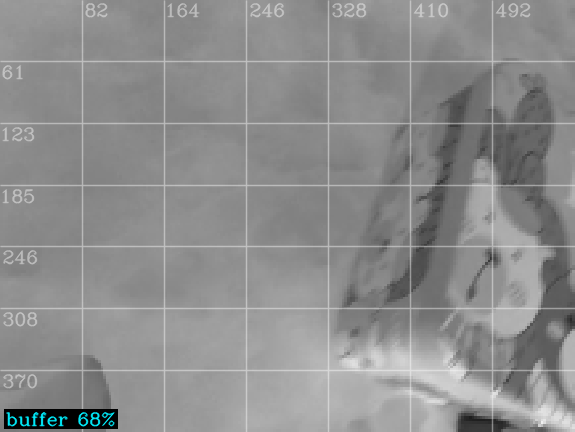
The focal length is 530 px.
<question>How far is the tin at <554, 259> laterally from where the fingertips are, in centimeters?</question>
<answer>6.7 to the right</answer>
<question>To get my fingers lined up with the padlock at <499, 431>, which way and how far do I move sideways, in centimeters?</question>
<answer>5.4 to the right</answer>
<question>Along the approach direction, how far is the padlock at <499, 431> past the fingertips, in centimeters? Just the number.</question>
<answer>8.8</answer>
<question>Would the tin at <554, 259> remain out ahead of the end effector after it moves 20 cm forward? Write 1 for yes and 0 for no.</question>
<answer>0</answer>
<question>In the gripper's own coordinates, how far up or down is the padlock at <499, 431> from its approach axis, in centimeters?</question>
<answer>11.6 down</answer>
